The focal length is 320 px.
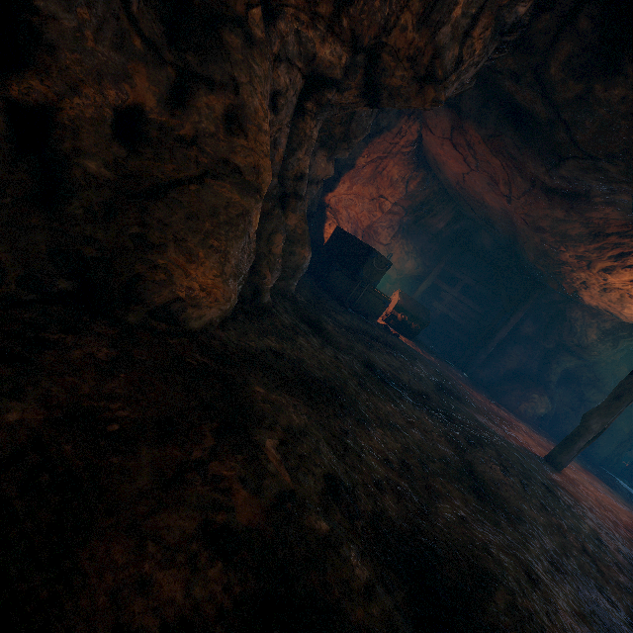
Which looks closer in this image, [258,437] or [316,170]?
[258,437]

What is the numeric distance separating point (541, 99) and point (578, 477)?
27.5 ft

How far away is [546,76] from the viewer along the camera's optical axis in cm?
429

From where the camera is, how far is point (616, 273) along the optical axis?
7.94 meters

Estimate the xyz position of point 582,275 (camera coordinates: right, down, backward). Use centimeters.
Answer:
(743, -115, -885)

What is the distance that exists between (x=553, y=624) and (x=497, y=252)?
45.0ft

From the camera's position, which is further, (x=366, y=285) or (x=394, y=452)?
(x=366, y=285)

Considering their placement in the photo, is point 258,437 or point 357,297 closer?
point 258,437

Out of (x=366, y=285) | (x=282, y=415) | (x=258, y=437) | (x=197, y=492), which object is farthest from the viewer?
(x=366, y=285)

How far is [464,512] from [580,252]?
7.89 meters

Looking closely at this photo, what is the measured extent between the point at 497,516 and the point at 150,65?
4813 millimetres

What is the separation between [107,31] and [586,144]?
19.5 ft

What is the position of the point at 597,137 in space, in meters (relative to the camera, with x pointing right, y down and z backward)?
(3.92, -2.49, -4.41)

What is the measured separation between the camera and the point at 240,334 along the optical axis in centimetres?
293

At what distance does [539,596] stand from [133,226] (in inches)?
139

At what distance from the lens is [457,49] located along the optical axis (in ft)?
11.7

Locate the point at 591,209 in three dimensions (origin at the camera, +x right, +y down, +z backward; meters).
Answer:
(5.47, -2.13, -6.29)

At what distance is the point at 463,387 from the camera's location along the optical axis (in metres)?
9.22

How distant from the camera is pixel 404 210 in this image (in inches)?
515

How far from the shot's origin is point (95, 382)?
150 centimetres

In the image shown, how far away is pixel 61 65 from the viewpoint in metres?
1.85

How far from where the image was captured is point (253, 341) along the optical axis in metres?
2.96

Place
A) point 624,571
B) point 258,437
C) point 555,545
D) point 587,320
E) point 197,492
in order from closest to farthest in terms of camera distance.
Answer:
point 197,492
point 258,437
point 555,545
point 624,571
point 587,320
